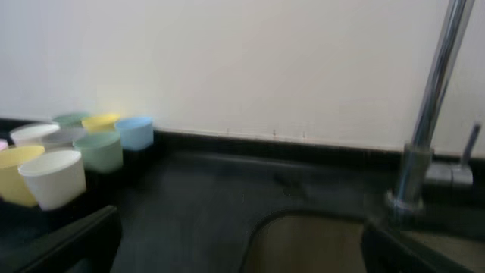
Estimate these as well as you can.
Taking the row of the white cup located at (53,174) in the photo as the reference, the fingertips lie below it.
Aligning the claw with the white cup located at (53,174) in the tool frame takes 257 millimeters to the left and 122 millimeters down.
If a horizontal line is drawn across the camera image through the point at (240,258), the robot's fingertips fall above it.
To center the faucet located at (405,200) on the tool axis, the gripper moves 239 millimeters to the right and 178 millimeters down.
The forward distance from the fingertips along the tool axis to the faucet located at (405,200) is 214 millimeters.
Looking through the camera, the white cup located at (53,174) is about 330 millimeters away.
